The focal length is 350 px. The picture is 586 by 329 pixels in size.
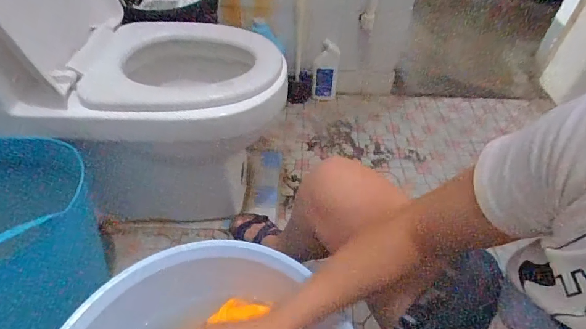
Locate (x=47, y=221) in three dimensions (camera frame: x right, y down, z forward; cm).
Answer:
(-58.0, 13.5, 82.3)

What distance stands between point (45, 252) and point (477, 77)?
1.68 meters

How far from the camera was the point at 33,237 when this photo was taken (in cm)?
80.5

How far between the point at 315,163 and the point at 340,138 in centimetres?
14.7

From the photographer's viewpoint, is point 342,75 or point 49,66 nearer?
point 49,66

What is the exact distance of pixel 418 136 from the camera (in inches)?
46.78

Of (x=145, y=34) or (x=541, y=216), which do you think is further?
(x=145, y=34)

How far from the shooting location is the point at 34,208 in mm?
813

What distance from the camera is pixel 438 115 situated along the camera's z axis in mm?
1313

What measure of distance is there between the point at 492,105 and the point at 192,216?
1204 millimetres

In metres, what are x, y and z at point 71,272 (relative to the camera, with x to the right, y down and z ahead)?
(-0.538, 0.262, 0.848)

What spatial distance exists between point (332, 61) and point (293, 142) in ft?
1.05

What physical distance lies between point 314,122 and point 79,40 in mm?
762

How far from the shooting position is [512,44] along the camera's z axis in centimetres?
157.4

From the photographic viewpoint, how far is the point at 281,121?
48.22 inches

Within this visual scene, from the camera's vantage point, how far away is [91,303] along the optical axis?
48.0 cm

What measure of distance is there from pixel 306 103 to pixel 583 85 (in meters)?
1.07

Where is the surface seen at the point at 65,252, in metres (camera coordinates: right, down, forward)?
(-0.552, 0.213, 0.844)

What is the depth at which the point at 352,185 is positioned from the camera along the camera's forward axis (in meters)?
1.04

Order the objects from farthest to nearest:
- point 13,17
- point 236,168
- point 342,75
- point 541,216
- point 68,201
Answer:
point 342,75 > point 236,168 > point 68,201 > point 13,17 > point 541,216

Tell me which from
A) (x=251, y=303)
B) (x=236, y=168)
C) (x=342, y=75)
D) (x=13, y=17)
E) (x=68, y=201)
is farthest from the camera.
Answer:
(x=342, y=75)

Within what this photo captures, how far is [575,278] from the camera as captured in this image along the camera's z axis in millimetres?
231

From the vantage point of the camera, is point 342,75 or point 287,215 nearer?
point 287,215
